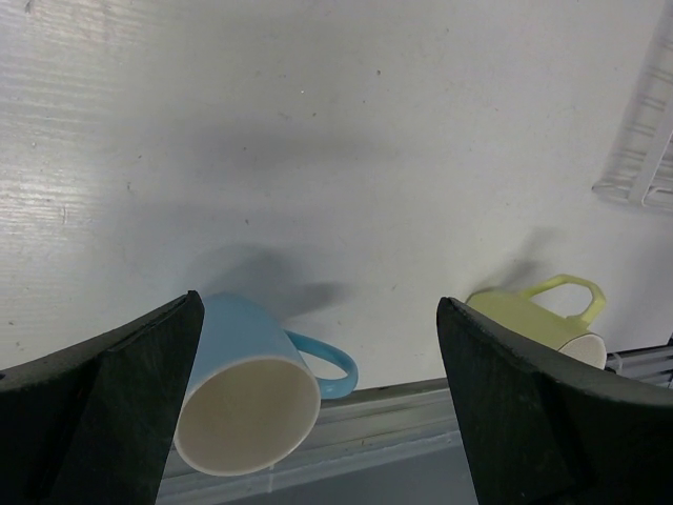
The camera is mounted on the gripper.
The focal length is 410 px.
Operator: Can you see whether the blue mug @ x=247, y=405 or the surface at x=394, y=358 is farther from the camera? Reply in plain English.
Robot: My answer is the surface at x=394, y=358.
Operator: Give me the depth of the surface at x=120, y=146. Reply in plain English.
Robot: The surface at x=120, y=146 sits about 246 mm away.
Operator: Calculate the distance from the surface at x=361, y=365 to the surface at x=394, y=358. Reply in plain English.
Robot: Around 38 mm.
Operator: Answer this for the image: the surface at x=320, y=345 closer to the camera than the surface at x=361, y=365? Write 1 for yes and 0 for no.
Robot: 1
